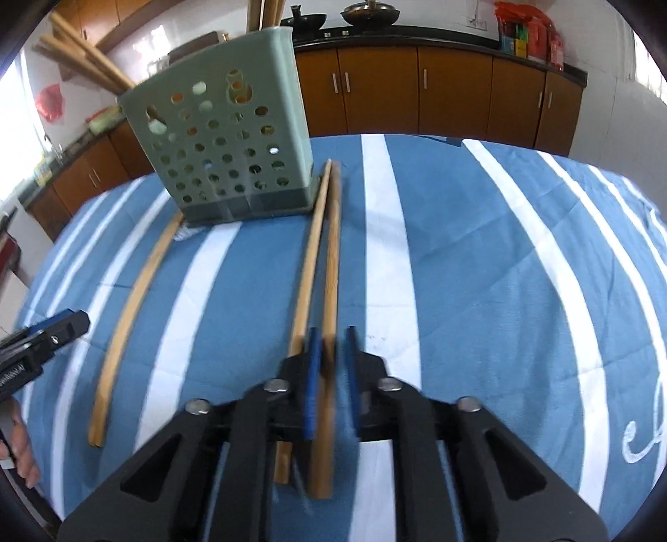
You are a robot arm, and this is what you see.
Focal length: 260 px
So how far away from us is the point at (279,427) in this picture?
roughly 6.4 cm
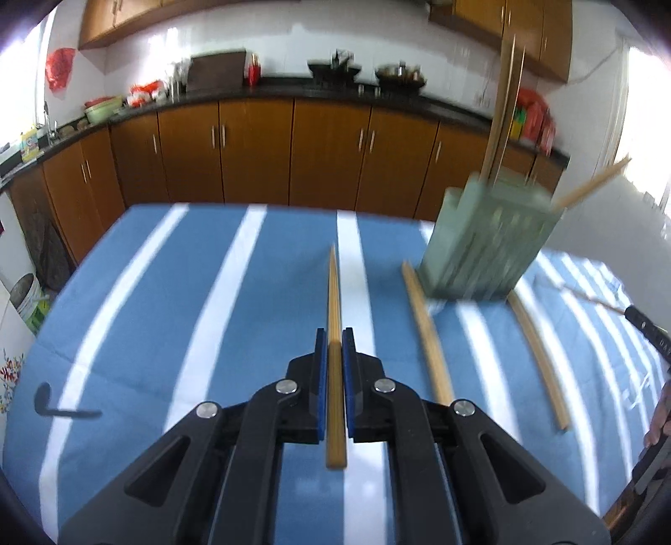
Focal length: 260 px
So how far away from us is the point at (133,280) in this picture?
roughly 23.3 cm
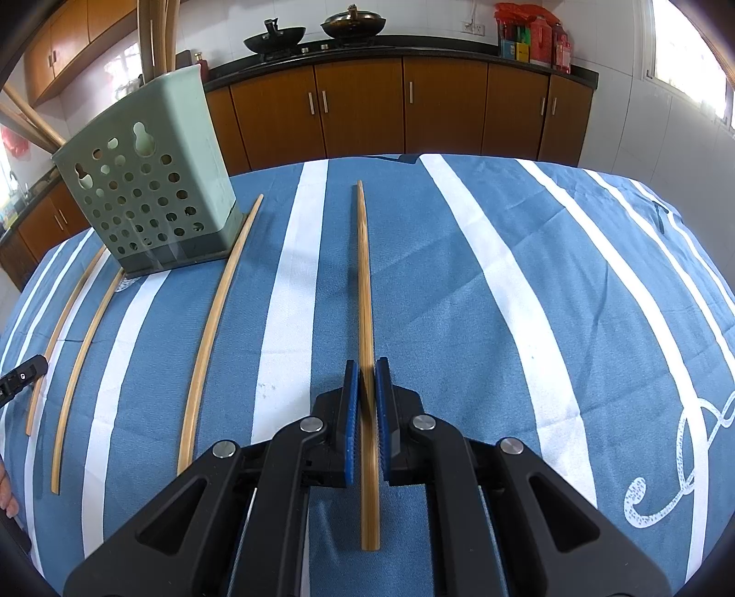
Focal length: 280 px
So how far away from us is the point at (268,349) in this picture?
roughly 14.5 cm
